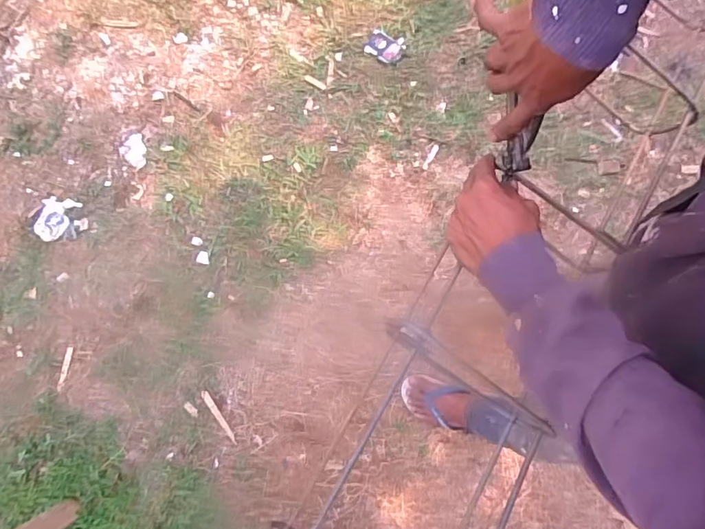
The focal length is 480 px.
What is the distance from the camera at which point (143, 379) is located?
1.225 metres

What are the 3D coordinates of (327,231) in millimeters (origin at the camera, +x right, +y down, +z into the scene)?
(-67, -87, 1289)

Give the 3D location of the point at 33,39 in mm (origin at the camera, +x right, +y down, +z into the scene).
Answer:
(-960, -677, 1455)

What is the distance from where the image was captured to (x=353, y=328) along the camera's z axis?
120.6cm

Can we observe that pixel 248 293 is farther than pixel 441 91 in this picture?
No

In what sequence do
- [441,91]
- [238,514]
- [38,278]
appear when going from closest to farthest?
[238,514], [38,278], [441,91]

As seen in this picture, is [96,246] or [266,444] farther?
[96,246]

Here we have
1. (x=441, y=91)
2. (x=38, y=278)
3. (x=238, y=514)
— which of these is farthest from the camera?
(x=441, y=91)

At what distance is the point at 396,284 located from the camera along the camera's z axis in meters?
1.227

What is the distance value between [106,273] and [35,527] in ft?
1.937

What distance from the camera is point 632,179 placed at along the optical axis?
4.473 feet

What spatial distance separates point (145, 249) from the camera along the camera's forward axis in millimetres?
1294

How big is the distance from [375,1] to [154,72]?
27.55 inches

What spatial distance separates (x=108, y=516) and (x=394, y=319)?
81.4cm

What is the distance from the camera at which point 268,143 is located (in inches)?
54.27

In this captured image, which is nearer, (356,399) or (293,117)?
(356,399)

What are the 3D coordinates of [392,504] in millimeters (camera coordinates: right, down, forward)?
(94, 559, 1125)

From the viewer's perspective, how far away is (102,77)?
1.433 m

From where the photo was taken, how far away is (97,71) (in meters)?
1.439

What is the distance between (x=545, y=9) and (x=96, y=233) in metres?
1.287

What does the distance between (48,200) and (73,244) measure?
152 millimetres

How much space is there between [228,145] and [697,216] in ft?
3.953

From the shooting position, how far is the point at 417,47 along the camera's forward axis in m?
1.445
